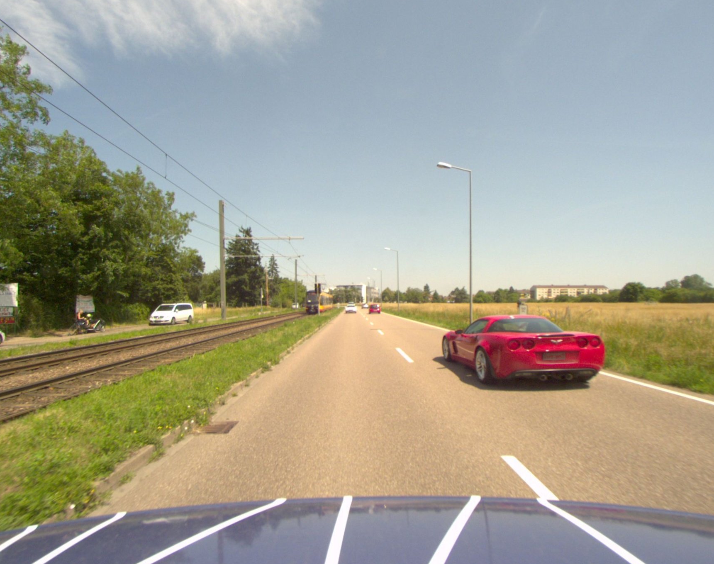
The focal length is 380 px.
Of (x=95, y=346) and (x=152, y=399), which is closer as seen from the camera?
(x=152, y=399)

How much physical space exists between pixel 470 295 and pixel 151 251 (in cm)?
3156

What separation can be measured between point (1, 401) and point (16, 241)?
1791 centimetres

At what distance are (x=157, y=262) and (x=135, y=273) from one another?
8.97ft

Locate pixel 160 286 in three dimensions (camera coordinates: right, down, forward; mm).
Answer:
(-18069, 508, 34275)

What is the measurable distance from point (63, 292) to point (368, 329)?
20298 millimetres

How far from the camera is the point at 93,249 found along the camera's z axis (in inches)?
1011

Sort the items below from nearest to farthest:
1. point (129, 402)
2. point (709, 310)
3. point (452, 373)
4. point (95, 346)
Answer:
point (129, 402) → point (452, 373) → point (95, 346) → point (709, 310)

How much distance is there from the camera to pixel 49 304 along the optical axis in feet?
78.5

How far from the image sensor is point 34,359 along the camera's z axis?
11.4 metres

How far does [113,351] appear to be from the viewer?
12.9 meters

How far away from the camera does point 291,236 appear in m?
34.2

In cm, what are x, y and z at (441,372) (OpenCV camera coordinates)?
(192, 209, 854)

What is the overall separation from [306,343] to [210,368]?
298 inches

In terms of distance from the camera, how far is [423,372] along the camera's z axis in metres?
8.68

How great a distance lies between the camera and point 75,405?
648 centimetres

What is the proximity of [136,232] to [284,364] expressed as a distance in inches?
925

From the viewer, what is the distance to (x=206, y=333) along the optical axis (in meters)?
21.4

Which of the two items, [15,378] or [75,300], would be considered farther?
[75,300]

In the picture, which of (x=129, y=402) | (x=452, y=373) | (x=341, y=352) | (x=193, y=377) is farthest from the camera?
(x=341, y=352)

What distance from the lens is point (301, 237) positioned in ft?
112

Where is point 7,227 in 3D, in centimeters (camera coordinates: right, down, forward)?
(-1797, -279, 1926)
